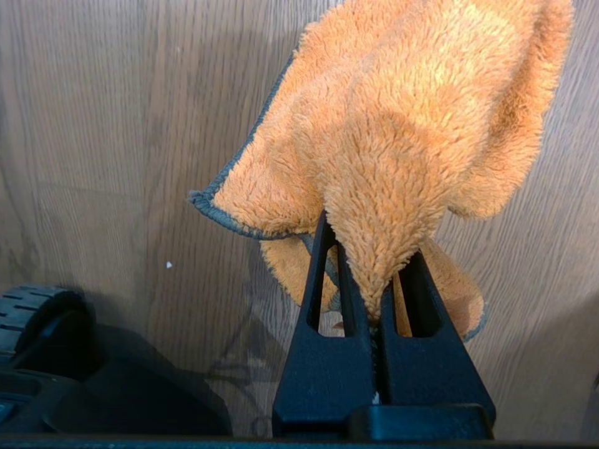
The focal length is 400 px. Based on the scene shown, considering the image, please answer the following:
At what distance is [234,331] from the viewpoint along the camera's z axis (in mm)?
531

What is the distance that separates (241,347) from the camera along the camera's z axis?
53.8 cm

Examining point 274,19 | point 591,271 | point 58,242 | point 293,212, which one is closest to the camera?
point 293,212

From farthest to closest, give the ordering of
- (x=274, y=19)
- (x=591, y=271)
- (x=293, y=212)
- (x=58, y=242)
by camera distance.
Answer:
(x=58, y=242) → (x=591, y=271) → (x=274, y=19) → (x=293, y=212)

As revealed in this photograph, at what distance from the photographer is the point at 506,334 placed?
50.4 cm

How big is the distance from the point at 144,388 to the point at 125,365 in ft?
0.160

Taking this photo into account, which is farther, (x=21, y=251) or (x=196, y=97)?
(x=21, y=251)

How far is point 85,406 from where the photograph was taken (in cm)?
36.5

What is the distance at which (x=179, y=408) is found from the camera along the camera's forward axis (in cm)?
51.7

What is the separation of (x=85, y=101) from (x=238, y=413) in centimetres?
44.6

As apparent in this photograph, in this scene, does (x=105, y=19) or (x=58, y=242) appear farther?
(x=58, y=242)

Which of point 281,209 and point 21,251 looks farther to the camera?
point 21,251

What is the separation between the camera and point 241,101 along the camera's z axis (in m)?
0.436

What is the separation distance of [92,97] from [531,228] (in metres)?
0.522

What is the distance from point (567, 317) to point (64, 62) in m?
0.665

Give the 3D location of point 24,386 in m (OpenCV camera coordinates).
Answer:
(-0.245, 0.145, 0.373)

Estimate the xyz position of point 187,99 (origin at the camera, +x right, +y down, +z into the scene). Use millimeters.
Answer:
(-120, -136, 442)

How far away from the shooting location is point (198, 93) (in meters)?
0.439

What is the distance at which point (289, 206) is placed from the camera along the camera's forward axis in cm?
13.0

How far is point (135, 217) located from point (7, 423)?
235 mm

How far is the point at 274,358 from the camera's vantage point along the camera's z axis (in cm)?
53.9

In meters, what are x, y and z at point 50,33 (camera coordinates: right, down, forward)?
(-0.260, -0.201, 0.435)

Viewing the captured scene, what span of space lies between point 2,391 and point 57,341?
0.321 ft
